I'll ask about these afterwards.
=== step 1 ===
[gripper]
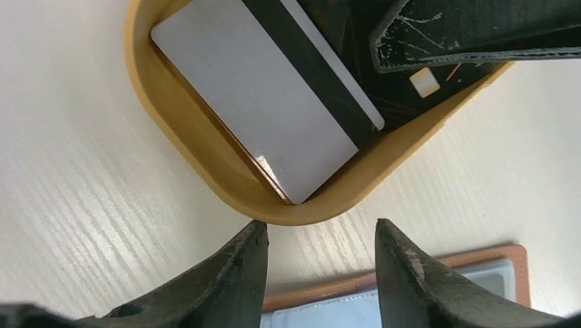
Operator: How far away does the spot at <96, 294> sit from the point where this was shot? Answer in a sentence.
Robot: The z-distance from the camera to the spot at <96, 294> is 0.172 meters.
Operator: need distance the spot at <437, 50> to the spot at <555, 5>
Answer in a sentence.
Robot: The distance of the spot at <437, 50> from the spot at <555, 5> is about 0.034 meters.
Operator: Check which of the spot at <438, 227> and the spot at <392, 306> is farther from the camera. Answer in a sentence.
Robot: Of the spot at <438, 227> and the spot at <392, 306>, the more remote from the camera is the spot at <438, 227>.
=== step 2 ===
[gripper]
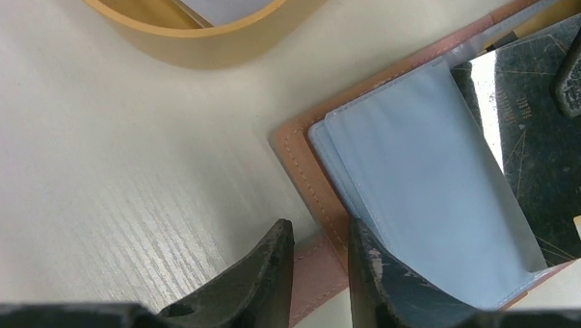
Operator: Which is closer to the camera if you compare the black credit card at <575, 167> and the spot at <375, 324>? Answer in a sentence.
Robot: From the camera's viewpoint, the closer of the black credit card at <575, 167> and the spot at <375, 324> is the spot at <375, 324>.
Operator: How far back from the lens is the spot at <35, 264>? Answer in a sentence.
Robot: The distance between the lens and the spot at <35, 264> is 0.147 meters.
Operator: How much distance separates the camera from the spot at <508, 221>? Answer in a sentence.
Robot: The camera is separated from the spot at <508, 221> by 0.150 meters.
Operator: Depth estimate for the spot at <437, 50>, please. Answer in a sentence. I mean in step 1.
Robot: The spot at <437, 50> sits 0.131 meters from the camera.
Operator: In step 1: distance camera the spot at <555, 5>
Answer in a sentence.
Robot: The scene depth at the spot at <555, 5> is 0.112 meters.
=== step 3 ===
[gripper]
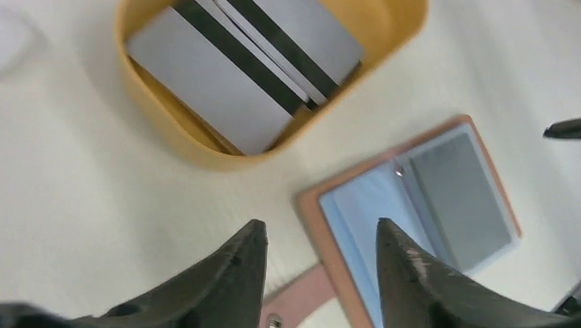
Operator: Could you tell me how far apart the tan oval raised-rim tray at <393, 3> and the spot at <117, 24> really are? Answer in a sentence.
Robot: Measured point to point, the tan oval raised-rim tray at <393, 3> and the spot at <117, 24> are 0.187 meters apart.
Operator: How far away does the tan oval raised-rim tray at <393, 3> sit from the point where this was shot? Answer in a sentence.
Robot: The estimated depth of the tan oval raised-rim tray at <393, 3> from the camera is 0.290 meters.
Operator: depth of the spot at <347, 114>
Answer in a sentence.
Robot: From the lens, the spot at <347, 114> is about 0.272 meters away.
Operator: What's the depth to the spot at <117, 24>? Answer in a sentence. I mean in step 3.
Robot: The scene depth at the spot at <117, 24> is 0.188 meters.
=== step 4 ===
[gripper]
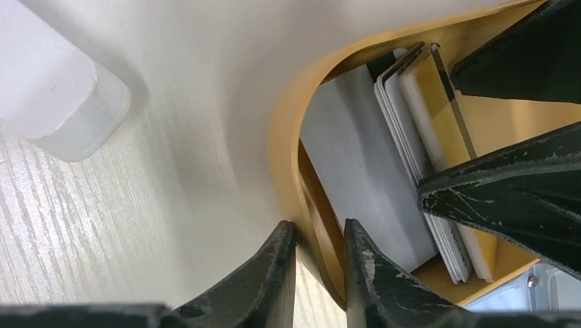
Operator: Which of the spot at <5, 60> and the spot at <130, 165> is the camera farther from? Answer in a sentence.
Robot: Seen from the camera, of the spot at <5, 60> and the spot at <130, 165> the further one is the spot at <130, 165>.
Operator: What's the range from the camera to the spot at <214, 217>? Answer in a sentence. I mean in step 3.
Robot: From the look of it, the spot at <214, 217> is 0.227 meters from the camera.
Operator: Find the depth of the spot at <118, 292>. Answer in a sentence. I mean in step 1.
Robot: Along the camera's viewing axis, the spot at <118, 292> is 0.173 meters out.
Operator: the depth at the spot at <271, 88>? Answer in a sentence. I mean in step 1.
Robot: From the lens, the spot at <271, 88> is about 0.167 meters away.
